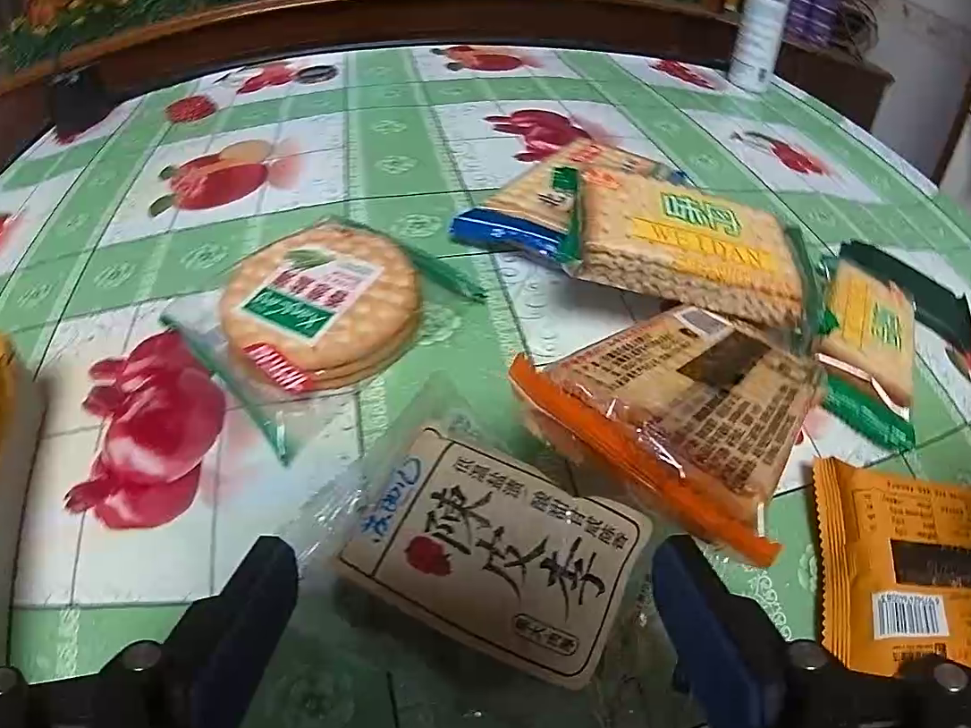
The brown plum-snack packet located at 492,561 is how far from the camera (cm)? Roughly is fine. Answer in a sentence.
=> From where the picture was taken, the brown plum-snack packet located at 492,561 is about 11 cm away.
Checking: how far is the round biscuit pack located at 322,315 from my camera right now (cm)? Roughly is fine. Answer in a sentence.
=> Looking through the camera, the round biscuit pack located at 322,315 is about 18 cm away.
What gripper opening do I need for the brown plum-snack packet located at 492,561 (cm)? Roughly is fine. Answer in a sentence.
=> The brown plum-snack packet located at 492,561 measures 4 cm across.
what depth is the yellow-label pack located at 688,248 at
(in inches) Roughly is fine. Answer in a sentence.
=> The camera is separated from the yellow-label pack located at 688,248 by 7 in.
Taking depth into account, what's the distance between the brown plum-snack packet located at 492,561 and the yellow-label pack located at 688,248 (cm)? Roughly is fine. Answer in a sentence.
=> The brown plum-snack packet located at 492,561 and the yellow-label pack located at 688,248 sit about 12 cm from each other.
